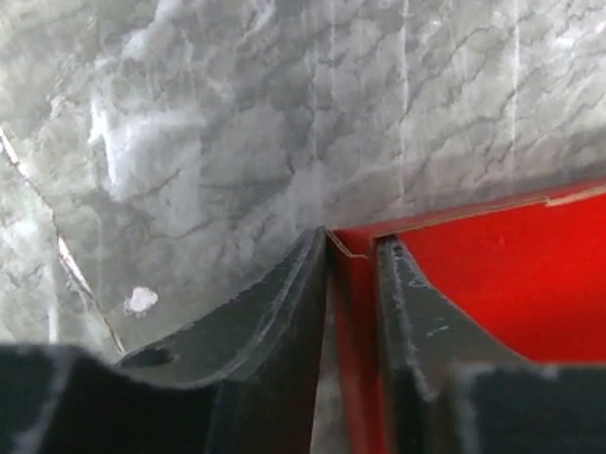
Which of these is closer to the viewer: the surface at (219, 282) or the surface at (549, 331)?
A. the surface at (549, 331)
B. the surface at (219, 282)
B. the surface at (219, 282)
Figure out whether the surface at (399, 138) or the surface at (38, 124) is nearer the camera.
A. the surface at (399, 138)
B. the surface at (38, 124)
B. the surface at (38, 124)
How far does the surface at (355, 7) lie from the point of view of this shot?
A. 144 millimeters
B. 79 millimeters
A. 144 millimeters
